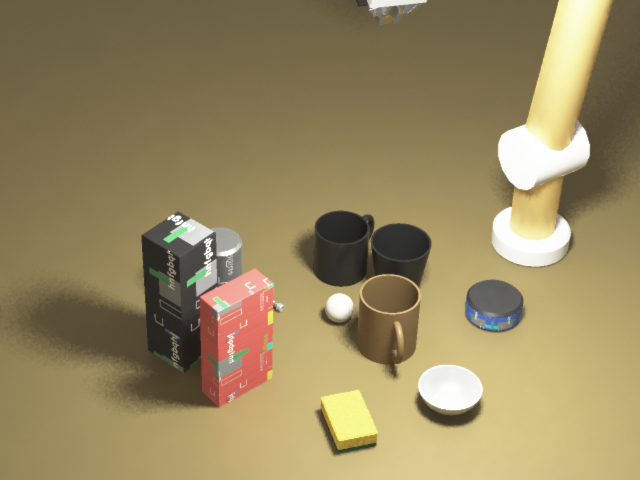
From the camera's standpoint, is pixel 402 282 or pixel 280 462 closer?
pixel 280 462

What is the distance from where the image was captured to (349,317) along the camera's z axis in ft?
7.208

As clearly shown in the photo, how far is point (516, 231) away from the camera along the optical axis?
232.7 cm

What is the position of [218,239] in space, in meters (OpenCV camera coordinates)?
(-0.148, -0.001, 2.161)

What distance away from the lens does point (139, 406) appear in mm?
2063

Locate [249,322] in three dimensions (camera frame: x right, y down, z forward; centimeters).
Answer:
(-9.5, 11.2, 201.2)

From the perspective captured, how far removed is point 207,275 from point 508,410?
460 mm

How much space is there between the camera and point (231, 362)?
6.664 feet

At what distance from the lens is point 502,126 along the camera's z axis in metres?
2.625

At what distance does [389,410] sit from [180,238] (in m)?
0.377

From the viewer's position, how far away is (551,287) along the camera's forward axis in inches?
90.07

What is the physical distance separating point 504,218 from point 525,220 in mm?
65

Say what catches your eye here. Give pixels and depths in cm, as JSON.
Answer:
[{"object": "box", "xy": [236, 337], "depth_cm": 201.0}, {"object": "can", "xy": [494, 305], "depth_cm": 219.8}]

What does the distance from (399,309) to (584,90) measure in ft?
1.362

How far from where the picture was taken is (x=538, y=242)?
231.7cm

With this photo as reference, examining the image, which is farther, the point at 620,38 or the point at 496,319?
the point at 620,38

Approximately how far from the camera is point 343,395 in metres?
2.053

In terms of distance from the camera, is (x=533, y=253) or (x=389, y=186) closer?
(x=533, y=253)
